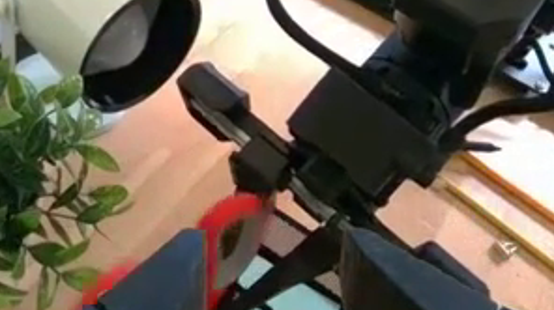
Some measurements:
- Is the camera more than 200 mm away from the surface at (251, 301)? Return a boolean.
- True
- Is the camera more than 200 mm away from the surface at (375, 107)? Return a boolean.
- True
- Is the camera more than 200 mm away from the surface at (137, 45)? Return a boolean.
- True
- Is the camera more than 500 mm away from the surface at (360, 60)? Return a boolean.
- True
